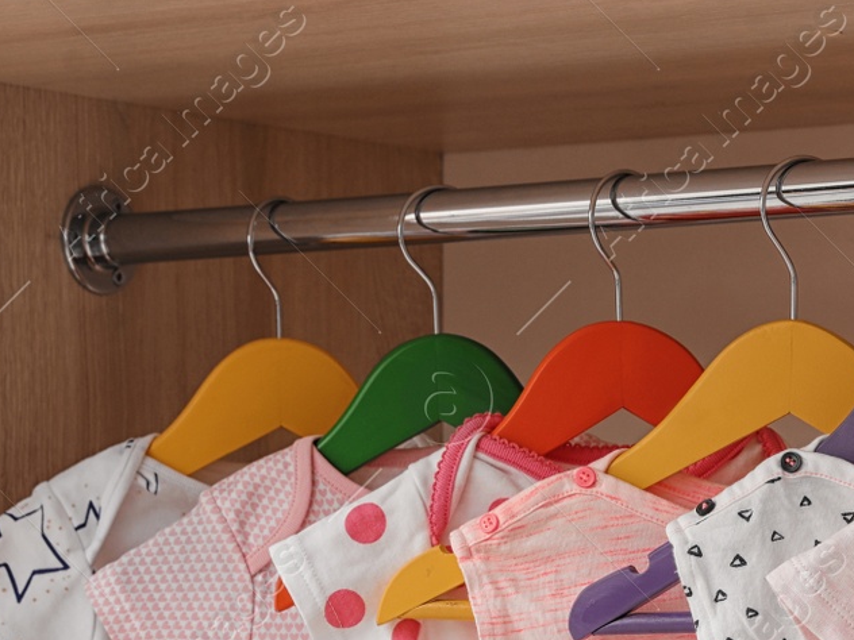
[request] From where this photo was taken, how far away is the yellow hanger near (696, 419)?
A) 2.11 m B) 0.79 m C) 1.29 m D) 0.48 m
[reply] C
[request] what's the real distance the green hanger near (418, 382) to the yellow hanger near (696, 419)
A) 0.32 m B) 0.17 m
[reply] B
